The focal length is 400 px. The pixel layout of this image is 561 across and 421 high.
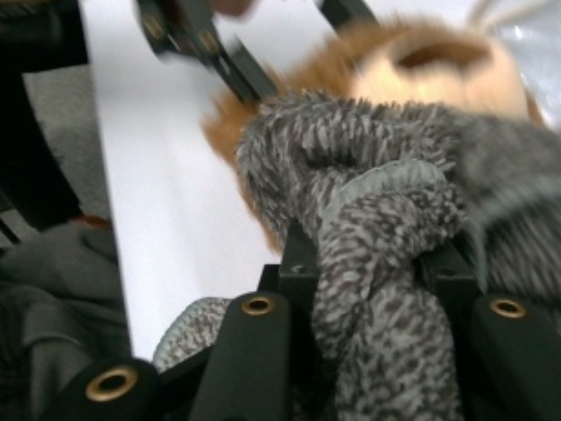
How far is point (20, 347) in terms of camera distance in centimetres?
27.8

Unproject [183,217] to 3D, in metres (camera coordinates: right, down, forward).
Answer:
(-0.061, 0.005, 0.257)

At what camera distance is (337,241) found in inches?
3.03

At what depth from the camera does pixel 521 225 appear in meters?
0.09

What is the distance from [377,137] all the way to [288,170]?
2.4 centimetres

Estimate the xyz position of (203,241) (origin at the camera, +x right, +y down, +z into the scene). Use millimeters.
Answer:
(-46, 19, 245)

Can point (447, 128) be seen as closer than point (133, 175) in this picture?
Yes

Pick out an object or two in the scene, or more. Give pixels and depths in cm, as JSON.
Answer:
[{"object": "grey knit", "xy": [390, 232], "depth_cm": 7.5}]

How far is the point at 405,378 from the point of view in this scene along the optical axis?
6.0 centimetres

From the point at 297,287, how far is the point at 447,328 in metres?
0.03

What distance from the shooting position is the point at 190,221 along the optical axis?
25.4 cm

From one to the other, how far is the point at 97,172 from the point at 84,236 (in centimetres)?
98.4

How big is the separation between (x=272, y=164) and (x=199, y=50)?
0.09 metres

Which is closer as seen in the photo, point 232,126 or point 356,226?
point 356,226

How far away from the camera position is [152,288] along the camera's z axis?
234 millimetres

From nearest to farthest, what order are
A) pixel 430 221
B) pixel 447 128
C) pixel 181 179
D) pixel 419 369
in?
pixel 419 369 < pixel 430 221 < pixel 447 128 < pixel 181 179

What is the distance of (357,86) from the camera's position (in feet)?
0.52

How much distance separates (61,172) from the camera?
19.81 inches
